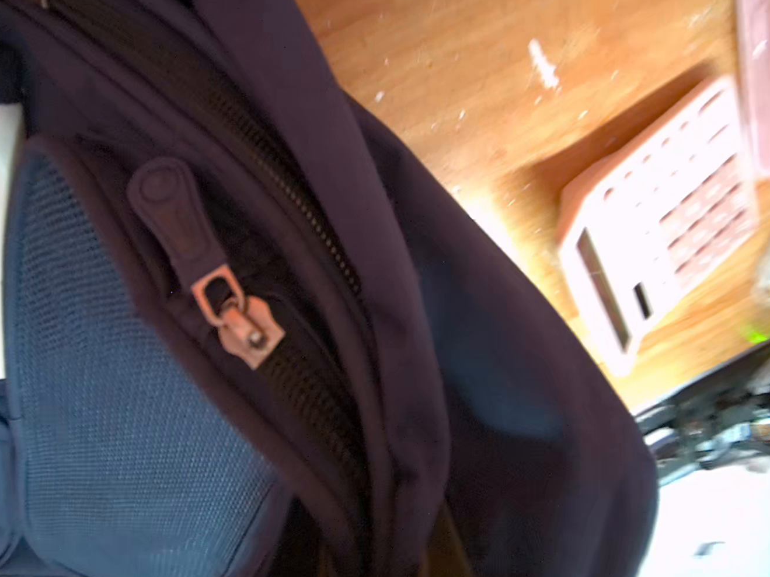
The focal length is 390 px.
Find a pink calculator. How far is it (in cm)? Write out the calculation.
Position in the image: (658, 211)
Edges: (576, 303), (739, 119)
Apparent size = √((739 − 576)² + (303 − 119)²) = 246 px
Physical size ≈ 14.5 cm
Depth = focal length × physical size ÷ apparent size = 390 × 14.5 ÷ 246 = 23.0 cm
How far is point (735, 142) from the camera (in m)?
0.241
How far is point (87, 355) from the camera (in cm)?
12.4
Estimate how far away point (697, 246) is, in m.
0.258
